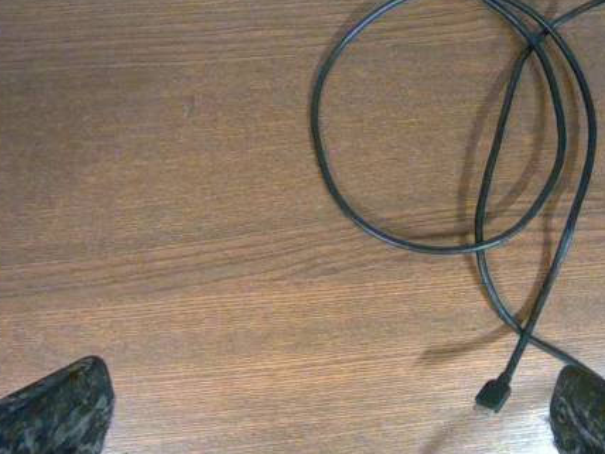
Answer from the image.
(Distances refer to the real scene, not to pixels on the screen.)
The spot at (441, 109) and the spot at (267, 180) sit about 0.14 m from each other.
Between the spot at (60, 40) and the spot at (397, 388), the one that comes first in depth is the spot at (397, 388).
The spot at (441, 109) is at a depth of 0.34 m.
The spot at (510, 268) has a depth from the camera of 0.32 m.
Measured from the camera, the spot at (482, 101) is 0.34 m away.
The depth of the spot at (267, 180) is 0.34 m.
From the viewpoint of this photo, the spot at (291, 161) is 0.34 m away.
